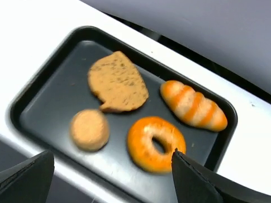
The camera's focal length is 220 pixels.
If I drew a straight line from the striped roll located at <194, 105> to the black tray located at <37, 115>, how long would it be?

~266 mm

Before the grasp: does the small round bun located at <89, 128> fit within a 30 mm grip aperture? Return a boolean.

false

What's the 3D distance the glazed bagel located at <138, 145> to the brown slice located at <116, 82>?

~119 mm

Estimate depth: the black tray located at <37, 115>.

~374 mm

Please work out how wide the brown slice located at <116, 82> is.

~88 mm

